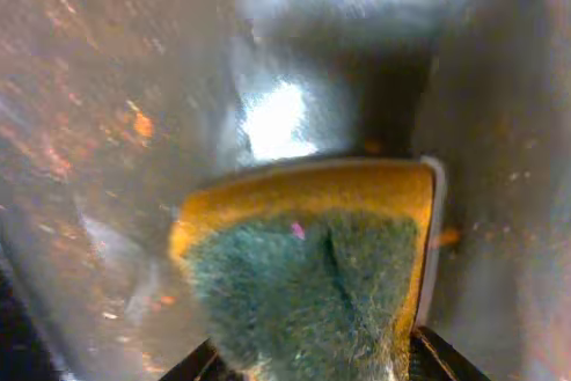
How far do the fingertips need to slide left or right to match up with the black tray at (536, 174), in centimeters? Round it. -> Best guess: 5cm to the right.
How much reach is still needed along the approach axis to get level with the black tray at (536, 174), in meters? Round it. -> The black tray at (536, 174): 0.01m.
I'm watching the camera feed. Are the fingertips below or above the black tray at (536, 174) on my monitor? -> In the picture, the fingertips are below the black tray at (536, 174).
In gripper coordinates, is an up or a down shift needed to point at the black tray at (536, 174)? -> Move up.
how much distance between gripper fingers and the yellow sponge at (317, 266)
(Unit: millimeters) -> The yellow sponge at (317, 266) is 32mm away.
